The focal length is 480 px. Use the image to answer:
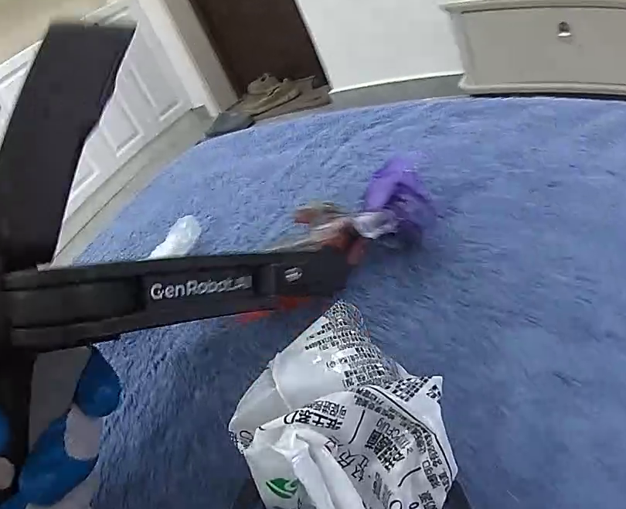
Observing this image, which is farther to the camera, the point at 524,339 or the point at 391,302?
the point at 391,302

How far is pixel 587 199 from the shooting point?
208 millimetres

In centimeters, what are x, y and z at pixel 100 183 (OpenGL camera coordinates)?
(-108.3, 41.2, -226.9)

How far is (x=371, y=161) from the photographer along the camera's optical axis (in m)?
0.32

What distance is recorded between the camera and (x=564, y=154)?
24.6 centimetres

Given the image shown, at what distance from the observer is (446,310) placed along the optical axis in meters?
0.19

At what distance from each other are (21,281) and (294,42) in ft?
8.62

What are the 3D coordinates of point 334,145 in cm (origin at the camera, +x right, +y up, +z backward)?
(1.5, 8.5, -36.5)

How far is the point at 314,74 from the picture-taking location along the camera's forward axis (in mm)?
2472

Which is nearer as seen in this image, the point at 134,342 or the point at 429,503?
the point at 429,503

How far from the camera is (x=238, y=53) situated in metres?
2.66

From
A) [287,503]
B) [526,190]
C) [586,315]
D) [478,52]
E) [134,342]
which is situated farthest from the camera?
[478,52]

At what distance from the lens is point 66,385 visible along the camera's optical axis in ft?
0.42

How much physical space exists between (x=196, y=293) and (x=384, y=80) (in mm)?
1801

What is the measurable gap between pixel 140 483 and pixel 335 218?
0.504ft

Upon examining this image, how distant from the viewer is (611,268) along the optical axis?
0.17 m

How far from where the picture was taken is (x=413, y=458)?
10.3cm

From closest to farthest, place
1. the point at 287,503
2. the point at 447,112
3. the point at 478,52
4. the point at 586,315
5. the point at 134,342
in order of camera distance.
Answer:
the point at 287,503, the point at 586,315, the point at 134,342, the point at 447,112, the point at 478,52

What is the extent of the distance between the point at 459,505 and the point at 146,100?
9.016 ft

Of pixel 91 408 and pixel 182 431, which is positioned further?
pixel 182 431

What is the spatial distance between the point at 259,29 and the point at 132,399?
2.64 m

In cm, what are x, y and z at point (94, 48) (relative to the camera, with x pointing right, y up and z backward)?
(-6.6, 6.7, -12.6)

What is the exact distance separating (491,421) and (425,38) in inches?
66.51
